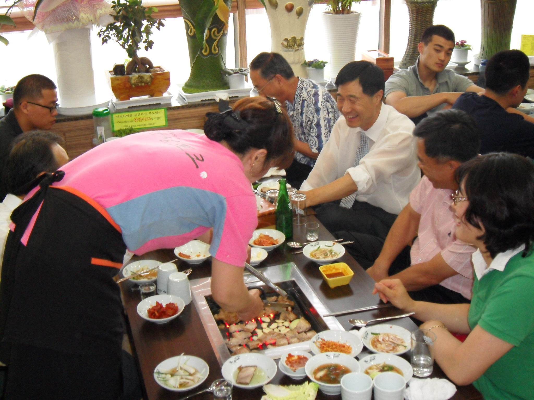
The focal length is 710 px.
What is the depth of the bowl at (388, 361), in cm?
186.0
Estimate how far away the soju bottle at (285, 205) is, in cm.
262.9
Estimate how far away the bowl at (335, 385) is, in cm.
184.7
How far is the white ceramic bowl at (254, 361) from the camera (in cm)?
188.4
